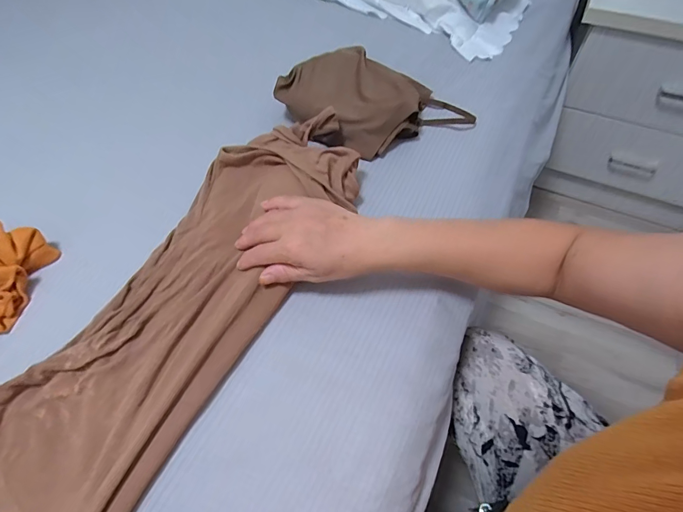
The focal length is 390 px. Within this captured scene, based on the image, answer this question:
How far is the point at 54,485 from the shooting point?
31.0 cm

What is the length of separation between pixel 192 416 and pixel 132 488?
0.215 ft

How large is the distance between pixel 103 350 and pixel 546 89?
757 millimetres

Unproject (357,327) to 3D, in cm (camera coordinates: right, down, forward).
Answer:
(1.6, 7.5, 40.9)

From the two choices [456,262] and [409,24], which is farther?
[409,24]

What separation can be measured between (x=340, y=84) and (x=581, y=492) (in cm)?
49.2

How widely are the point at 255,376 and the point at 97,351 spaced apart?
0.147 meters

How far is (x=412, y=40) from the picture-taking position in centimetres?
69.2

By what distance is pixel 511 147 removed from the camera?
578 millimetres

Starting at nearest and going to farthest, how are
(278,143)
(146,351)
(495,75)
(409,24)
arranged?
(146,351) → (278,143) → (495,75) → (409,24)

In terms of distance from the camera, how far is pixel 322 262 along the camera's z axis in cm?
37.1

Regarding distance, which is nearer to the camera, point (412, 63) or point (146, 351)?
point (146, 351)

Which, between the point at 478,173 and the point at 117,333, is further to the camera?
the point at 478,173

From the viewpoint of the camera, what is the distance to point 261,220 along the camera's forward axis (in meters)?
0.420

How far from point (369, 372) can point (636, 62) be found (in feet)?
2.767

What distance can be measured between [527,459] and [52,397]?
0.499 m

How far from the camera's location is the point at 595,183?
3.359 feet

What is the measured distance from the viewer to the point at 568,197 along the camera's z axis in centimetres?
109.9

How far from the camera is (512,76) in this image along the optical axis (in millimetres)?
639

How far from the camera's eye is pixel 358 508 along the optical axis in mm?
330

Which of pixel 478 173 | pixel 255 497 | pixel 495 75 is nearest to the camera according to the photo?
pixel 255 497

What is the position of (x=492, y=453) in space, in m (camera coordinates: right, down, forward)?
(0.186, 0.243, 0.480)

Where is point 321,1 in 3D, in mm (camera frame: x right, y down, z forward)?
(-39, -488, 749)
